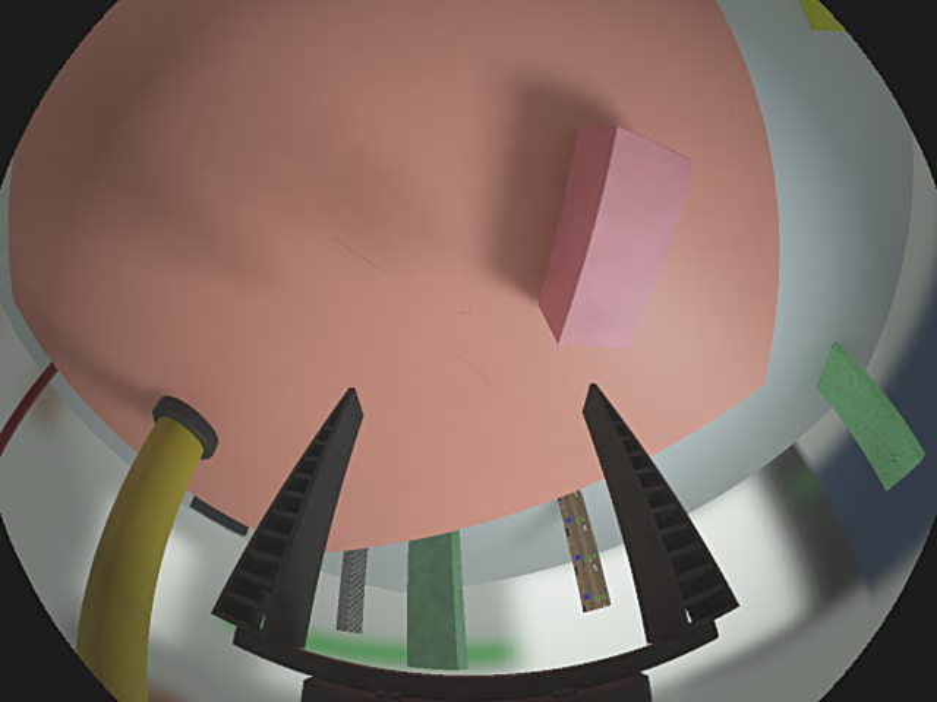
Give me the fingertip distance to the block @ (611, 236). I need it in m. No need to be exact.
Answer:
I'd put it at 0.09 meters.
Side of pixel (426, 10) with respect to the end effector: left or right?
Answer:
Left for pixel (426, 10).
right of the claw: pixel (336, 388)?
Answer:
no
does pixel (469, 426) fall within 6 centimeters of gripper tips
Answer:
no
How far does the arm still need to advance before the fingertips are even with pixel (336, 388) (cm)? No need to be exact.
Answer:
About 7 centimeters along the axis.
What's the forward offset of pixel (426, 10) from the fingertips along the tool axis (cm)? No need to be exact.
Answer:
Pixel (426, 10): 6 centimeters.
